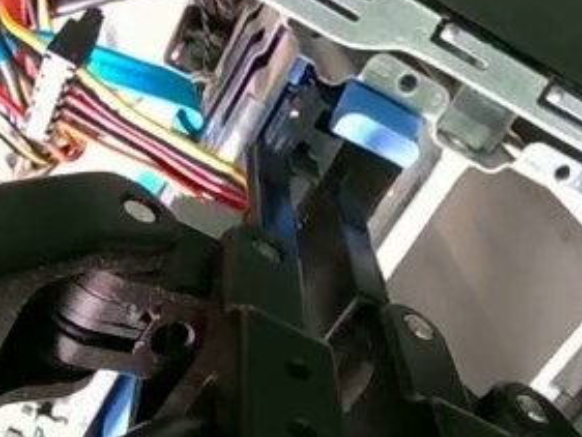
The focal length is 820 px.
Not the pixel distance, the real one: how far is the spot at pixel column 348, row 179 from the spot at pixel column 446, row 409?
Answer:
7.2cm
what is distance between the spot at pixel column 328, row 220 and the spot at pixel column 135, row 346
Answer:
5.4cm
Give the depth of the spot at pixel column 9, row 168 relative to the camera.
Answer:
30.0cm
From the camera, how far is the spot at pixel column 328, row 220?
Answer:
15.3cm
